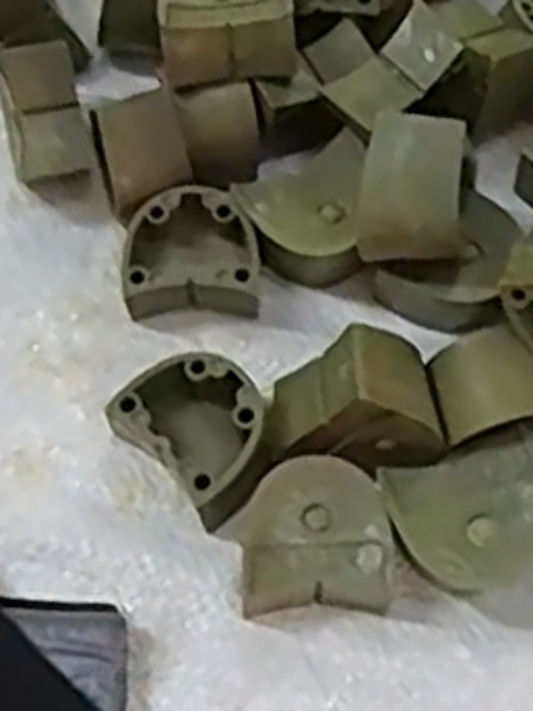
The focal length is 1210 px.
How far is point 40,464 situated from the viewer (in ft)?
1.316

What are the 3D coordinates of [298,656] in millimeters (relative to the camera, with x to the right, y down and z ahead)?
(10, 89, 374)

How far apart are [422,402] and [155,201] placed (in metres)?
0.113

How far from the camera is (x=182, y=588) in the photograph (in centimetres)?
38.3

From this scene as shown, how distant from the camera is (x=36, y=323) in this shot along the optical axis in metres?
0.421

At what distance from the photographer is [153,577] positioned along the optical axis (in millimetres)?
385

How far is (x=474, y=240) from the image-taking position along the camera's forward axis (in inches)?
15.86

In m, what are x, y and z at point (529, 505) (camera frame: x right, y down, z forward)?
(0.078, 0.044, 0.357)

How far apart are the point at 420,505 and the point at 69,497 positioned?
113 millimetres

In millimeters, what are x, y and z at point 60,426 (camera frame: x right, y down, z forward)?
(-67, 23, 405)

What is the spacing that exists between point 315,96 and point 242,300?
0.075 metres

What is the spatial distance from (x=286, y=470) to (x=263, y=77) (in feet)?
0.446

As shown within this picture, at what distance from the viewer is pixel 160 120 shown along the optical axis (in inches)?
15.71

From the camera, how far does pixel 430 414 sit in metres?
0.370

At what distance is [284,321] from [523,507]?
0.109 meters

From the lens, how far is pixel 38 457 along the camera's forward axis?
402 mm

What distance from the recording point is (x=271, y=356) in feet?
1.352
